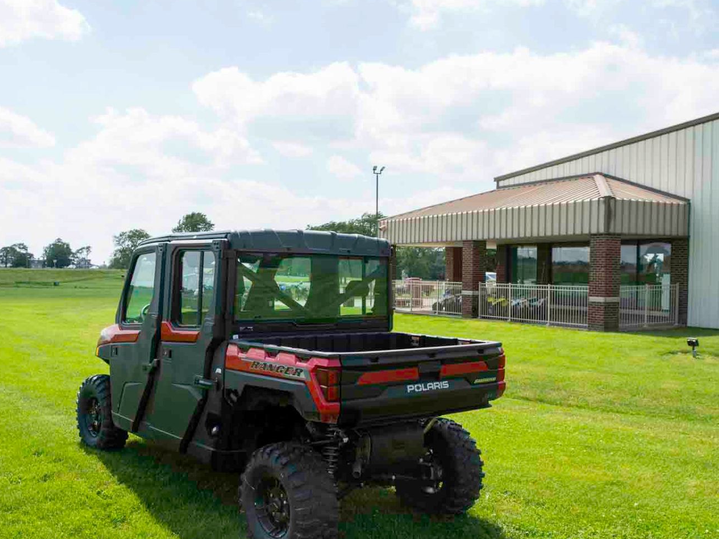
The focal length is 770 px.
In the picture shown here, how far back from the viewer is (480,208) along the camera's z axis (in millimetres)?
28156

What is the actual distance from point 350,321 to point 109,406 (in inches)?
115

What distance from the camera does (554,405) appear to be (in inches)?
495

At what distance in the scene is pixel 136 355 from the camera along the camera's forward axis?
727cm

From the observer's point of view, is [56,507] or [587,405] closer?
[56,507]

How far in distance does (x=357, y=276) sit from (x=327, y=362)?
7.29 ft

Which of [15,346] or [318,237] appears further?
[15,346]

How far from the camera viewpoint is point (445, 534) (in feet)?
20.1

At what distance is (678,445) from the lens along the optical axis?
9375 mm

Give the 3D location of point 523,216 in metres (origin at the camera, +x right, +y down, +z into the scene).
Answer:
(5.32, -1.70, 25.49)

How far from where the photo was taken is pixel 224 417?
624 centimetres

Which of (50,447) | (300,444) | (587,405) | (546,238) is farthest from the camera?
(546,238)

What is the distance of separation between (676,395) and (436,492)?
7792 millimetres

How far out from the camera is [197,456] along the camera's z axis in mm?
6484

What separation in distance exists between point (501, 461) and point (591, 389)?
18.7 feet

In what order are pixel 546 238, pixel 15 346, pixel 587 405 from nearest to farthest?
pixel 587 405, pixel 15 346, pixel 546 238

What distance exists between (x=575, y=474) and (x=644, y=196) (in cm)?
1907

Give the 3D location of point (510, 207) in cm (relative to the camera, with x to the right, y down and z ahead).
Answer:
(501, -204, 2610)

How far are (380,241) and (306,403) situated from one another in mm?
2367

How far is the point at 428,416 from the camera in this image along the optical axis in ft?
19.2

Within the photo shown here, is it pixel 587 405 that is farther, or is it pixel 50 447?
pixel 587 405

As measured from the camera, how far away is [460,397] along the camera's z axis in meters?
5.98

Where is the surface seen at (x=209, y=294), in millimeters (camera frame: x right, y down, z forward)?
(-1258, 212, 6419)
